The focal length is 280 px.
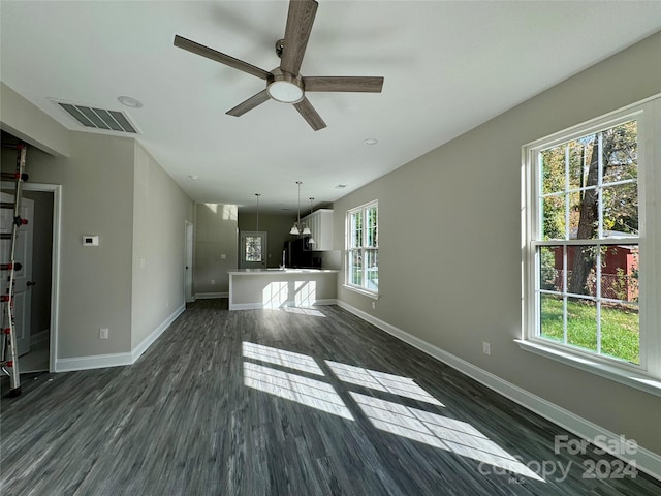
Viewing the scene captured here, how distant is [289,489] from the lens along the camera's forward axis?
1.55 meters

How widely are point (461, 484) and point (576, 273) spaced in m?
1.75

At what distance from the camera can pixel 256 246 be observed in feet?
33.1

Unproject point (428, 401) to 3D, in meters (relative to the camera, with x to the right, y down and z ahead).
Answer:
(0.87, 1.37, 2.46)

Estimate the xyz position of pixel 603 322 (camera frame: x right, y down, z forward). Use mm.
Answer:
(1969, 540, 1982)

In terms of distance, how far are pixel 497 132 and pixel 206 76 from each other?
2.67 metres

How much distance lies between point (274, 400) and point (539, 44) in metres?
3.34

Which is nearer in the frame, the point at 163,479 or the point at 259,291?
the point at 163,479

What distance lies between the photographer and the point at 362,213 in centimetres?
582

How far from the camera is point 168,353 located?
3572 mm

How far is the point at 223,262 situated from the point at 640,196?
26.4 ft

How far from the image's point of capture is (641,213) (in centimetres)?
178

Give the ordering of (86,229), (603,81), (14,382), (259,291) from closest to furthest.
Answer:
(603,81) → (14,382) → (86,229) → (259,291)

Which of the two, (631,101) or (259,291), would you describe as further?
(259,291)

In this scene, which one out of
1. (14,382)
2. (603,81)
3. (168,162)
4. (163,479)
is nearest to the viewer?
(163,479)

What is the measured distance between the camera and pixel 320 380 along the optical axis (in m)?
2.87

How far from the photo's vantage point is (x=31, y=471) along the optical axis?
167 cm

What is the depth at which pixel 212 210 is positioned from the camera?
7824mm

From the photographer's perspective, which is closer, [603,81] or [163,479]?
[163,479]

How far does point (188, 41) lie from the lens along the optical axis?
1.40 meters

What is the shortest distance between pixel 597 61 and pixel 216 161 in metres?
4.17

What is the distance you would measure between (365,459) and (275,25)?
9.06 ft

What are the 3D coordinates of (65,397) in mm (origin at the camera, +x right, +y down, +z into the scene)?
(-2412, 1359, 2504)
